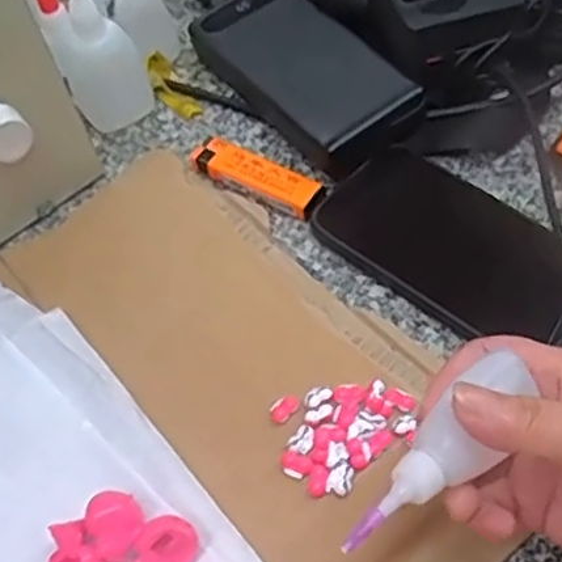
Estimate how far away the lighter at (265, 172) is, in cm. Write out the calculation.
Endpoints: (196, 148), (316, 202)
Physical span ≈ 7.6 cm
Apparent span = √((316 - 196)² + (202 - 148)²) = 132 px
Focal length ≈ 790 px
Depth = focal length · physical span / apparent span = 790 · 7.6 / 132 = 45.5 cm
